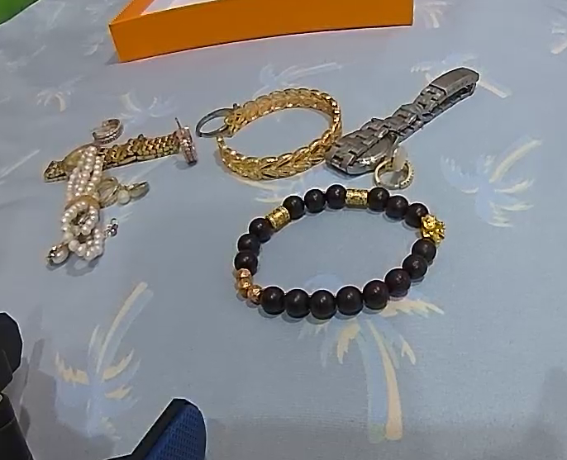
Operator: Is point (211, 252) less than 8 cm from the camera? Return a boolean.
Robot: false
Operator: I want the depth gap: how far behind point (326, 346) is point (269, 182)? Answer in a sentence.
Robot: Depth difference is 6.2 cm.
Operator: What distance separates the silver watch at (402, 121) from the camera? Answer in a sentence.
Robot: That's 21.8 cm.
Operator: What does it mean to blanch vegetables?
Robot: Boil them briefly, then cool them quickly.
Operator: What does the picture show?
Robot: Several pieces of jewelry, including a dark beaded bracelet, a gold bangle, white beads and silver and gold watch-like bands, lie on a light blue cloth with a palm tree pattern, near an orange box.
Operator: So how far away from us is point (168, 453) in this picture? Answer in a sentence.
Robot: It's 9.7 cm away.
